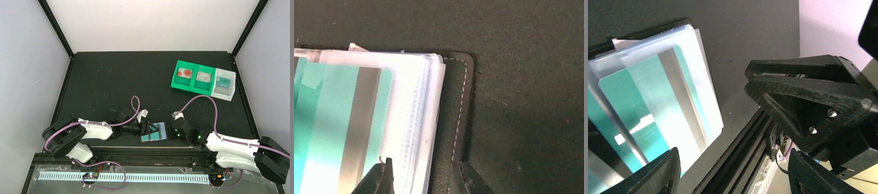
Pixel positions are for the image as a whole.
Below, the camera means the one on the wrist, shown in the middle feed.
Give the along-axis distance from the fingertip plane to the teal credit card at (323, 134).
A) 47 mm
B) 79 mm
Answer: A
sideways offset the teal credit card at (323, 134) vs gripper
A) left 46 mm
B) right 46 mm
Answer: A
